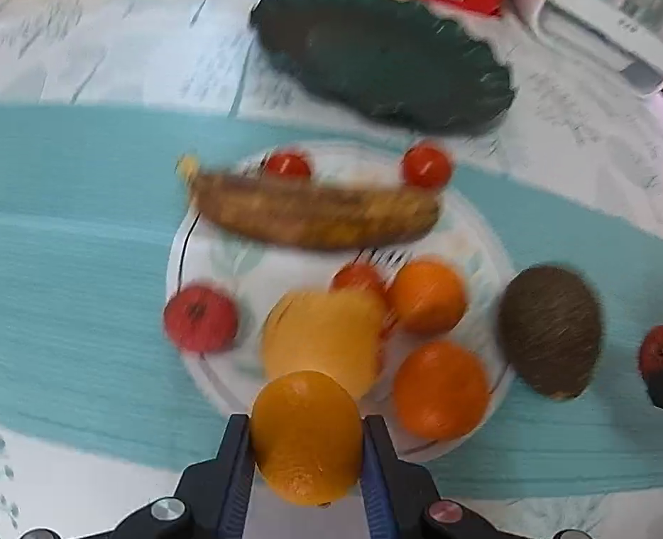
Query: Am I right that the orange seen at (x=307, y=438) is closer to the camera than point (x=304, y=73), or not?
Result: yes
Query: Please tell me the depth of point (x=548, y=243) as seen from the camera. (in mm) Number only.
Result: 292
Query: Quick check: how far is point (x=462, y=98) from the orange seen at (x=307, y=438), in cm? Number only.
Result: 33.6
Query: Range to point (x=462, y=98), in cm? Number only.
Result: 34.8
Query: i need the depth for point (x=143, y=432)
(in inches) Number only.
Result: 6.8
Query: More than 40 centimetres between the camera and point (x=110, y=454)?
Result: no
